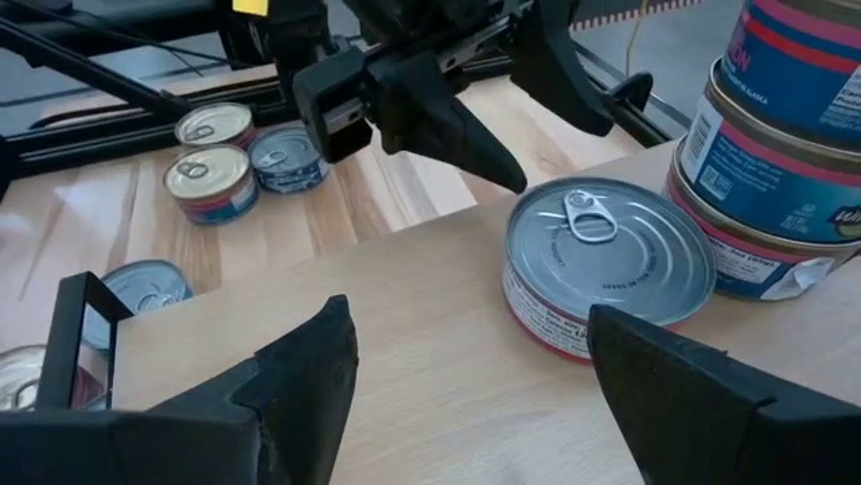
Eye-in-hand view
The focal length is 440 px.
Using clock directions with 12 straight ahead, is the blue-and-red-labelled round tin @ (210, 183) nearer 3 o'clock or 9 o'clock for someone behind the camera facing the same way?
1. 9 o'clock 2. 3 o'clock
Answer: 1
Hit the blue-labelled tin @ (291, 169) sideways toward the farthest side edge of the frame. Which way is that, right or left?
1. left 2. right
Answer: 2
Which way should the wrist camera pan, right or left, to bring the blue-and-red-labelled round tin @ (210, 183) to the middle of the image?
1. right 2. left
Answer: 2
